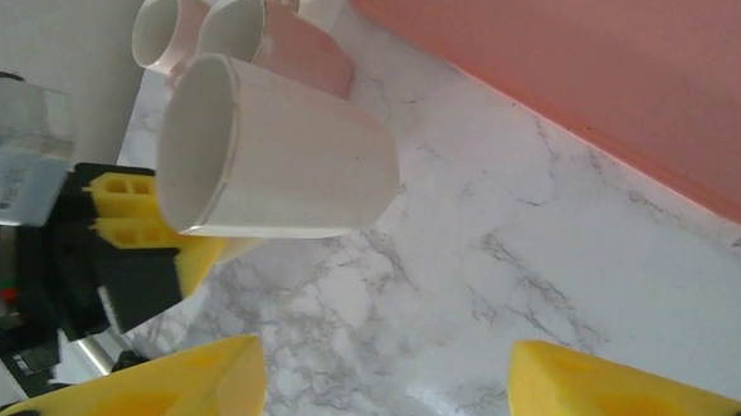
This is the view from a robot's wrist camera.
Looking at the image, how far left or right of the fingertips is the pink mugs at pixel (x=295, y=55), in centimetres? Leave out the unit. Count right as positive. -7.0
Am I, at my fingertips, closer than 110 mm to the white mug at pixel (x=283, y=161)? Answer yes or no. No
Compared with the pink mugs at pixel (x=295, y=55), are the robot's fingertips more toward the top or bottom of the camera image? Bottom
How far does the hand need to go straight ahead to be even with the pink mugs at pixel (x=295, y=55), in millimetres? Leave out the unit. 303
